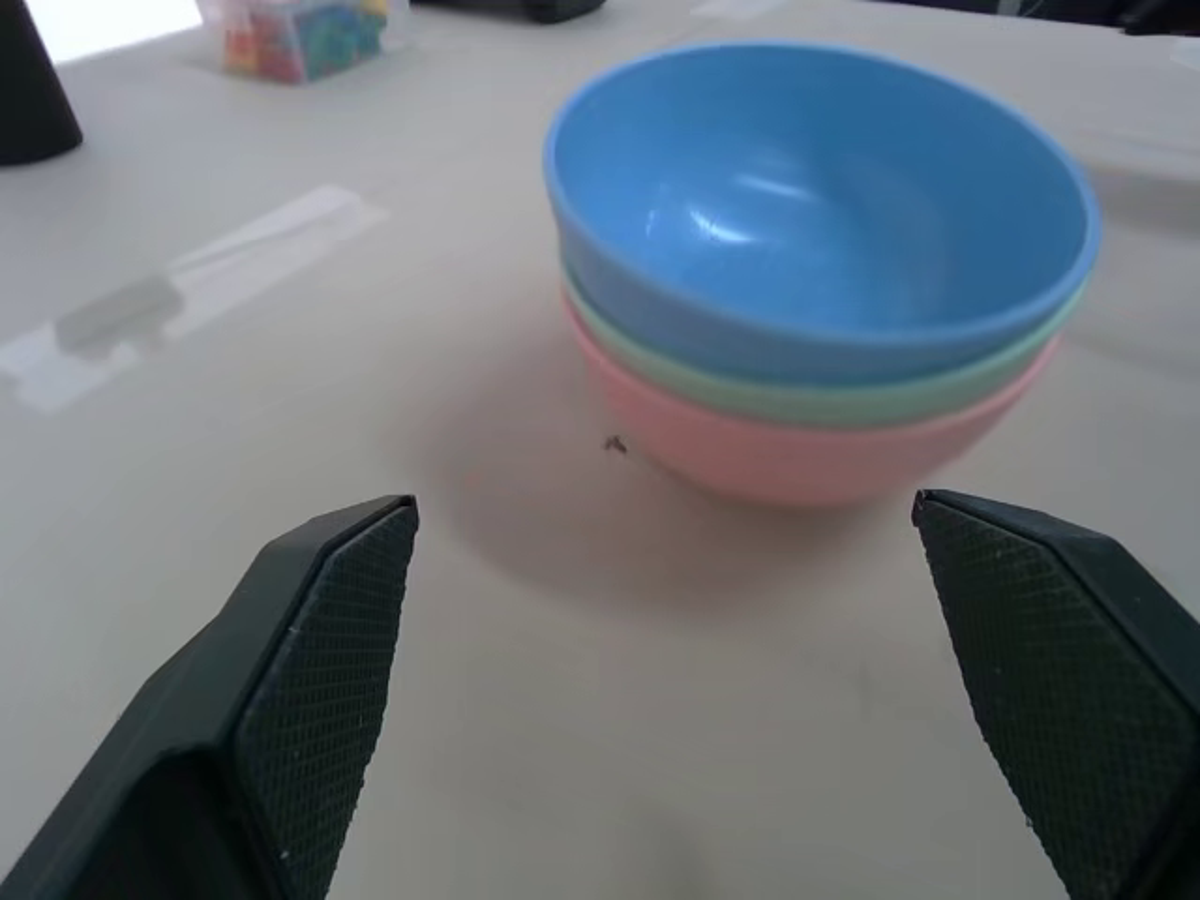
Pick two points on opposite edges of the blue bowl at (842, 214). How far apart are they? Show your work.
True span ≈ 13.4 cm
Edge pixels: (552, 204), (1099, 224)
Apparent span = √((1099 - 552)² + (224 - 204)²) = 547 px
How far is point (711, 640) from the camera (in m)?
0.19
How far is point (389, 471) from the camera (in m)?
0.24
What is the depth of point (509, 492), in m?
0.23
